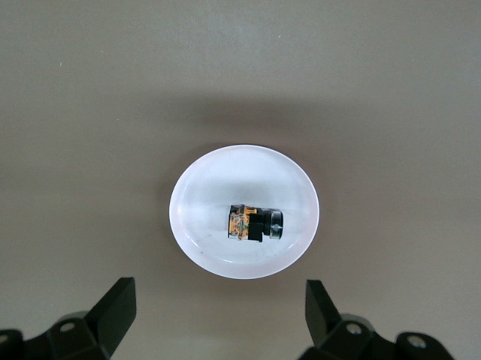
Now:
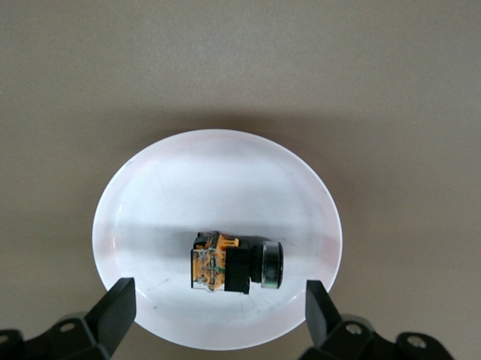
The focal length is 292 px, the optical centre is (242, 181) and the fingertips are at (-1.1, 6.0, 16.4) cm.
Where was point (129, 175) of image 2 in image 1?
[192, 170]
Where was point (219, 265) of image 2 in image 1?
[245, 223]
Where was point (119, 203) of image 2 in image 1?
[184, 186]
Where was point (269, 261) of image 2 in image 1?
[275, 223]
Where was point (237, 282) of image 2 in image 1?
[256, 234]
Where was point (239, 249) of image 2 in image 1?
[257, 215]
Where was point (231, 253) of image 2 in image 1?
[252, 217]
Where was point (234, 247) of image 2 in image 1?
[254, 213]
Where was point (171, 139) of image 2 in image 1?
[218, 150]
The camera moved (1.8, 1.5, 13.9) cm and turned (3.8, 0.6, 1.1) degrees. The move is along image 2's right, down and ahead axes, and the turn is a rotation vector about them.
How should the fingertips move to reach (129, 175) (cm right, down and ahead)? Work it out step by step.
In image 1: (192, 170)
Lens distortion: small
With the camera's turn undone = (192, 170) rotated by (-3.8, -0.6, -1.1) degrees = (189, 190)
Shift in x = 189 - 129 = 60 px
Pixels from centre = 189 - 242 = -53 px
Depth = (focal length · move right - pixels from centre · move ahead) / shift = (292 · 1.8 - (-53) · 13.9) / 60 = (525.6 - (-736.7)) / 60 = 1262.3 / 60 = 21.0 cm
Right of the camera = (x - centre x) · depth / focal length = (129 - 242) · 21.0 / 292 = -8.1 cm
Down from the camera = (y - centre y) · depth / focal length = (175 - 181) · 21.0 / 292 = -0.4 cm
Offset = (right, down, depth) - fingertips = (-8.1, -0.4, 21.0) - (-1.1, 6.0, 16.4) = (-7.0, -6.4, 4.6) cm
Would the fingertips close on that exact spot? no
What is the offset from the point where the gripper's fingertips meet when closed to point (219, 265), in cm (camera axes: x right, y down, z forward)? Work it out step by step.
In image 1: (245, 223)
Lens distortion: small
With the camera's turn undone = (245, 223) rotated by (-3.8, -0.6, -1.1) degrees = (243, 243)
Shift in x = 243 - 219 = 24 px
Pixels from centre = 243 - 242 = 1 px
Depth = (focal length · move right - pixels from centre · move ahead) / shift = (292 · 1.8 - 1 · 13.9) / 24 = (525.6 - 13.9) / 24 = 511.7 / 24 = 21.3 cm
Right of the camera = (x - centre x) · depth / focal length = (219 - 242) · 21.3 / 292 = -1.7 cm
Down from the camera = (y - centre y) · depth / focal length = (265 - 181) · 21.3 / 292 = 6.1 cm
Offset = (right, down, depth) - fingertips = (-1.7, 6.1, 21.3) - (-1.1, 6.0, 16.4) = (-0.6, 0.1, 4.9) cm
Would the fingertips close on that exact spot? no
